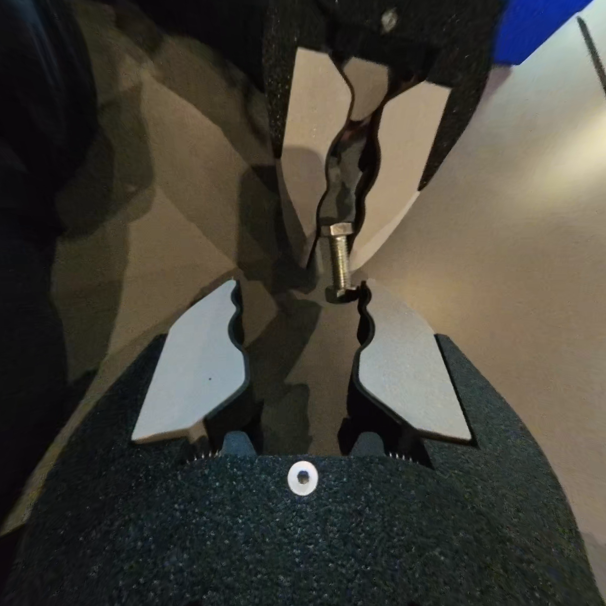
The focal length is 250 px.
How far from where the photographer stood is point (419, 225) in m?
0.199

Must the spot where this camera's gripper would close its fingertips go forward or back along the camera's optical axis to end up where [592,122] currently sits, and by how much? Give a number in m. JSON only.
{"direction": "forward", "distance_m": 0.164}

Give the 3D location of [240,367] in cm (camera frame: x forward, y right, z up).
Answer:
(7.6, -1.9, -1.9)

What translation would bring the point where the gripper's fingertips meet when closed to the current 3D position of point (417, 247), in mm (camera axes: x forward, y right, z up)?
(51, 88, 31)

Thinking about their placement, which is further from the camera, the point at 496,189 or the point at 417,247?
the point at 496,189

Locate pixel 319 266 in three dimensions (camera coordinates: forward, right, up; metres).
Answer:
(0.168, 0.011, 0.024)

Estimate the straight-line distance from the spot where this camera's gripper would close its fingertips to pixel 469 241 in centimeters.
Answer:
15.7

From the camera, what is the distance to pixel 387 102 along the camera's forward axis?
0.109 m

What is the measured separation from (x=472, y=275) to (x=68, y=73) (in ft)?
0.883

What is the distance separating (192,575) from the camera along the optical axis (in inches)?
1.48

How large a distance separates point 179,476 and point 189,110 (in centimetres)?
20.7

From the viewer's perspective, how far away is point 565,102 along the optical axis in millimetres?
301

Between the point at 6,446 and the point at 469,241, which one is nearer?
the point at 6,446

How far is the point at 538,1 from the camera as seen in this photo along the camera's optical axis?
22.0cm

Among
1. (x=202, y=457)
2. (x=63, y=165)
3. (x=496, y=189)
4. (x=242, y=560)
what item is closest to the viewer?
(x=242, y=560)

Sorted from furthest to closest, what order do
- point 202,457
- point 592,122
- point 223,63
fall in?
point 592,122, point 223,63, point 202,457

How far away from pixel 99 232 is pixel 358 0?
6.17 inches

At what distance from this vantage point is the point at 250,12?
0.508 feet

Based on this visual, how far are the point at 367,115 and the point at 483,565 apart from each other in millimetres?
172

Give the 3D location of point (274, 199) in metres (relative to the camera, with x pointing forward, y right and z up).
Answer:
(0.171, -0.019, 0.070)

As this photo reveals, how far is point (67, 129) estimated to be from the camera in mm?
120

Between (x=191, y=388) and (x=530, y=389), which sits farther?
(x=530, y=389)

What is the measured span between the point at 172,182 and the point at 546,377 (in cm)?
30.1

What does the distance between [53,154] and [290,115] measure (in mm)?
111

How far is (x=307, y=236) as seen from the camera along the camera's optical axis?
0.130 meters

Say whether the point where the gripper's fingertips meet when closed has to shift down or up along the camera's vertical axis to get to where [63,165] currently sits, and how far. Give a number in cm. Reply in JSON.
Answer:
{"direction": "up", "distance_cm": 5.9}

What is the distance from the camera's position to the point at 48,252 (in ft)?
0.411
